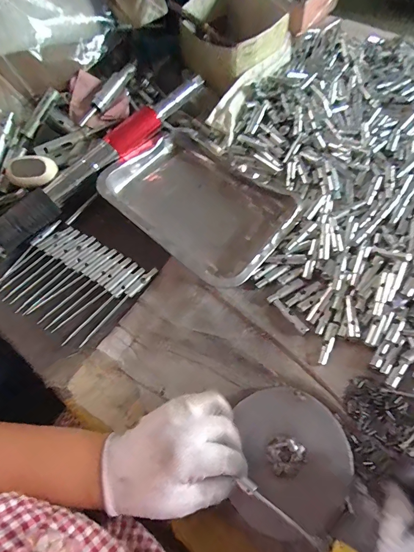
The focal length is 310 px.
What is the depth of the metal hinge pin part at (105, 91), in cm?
48.4
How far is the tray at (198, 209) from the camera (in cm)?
44.1
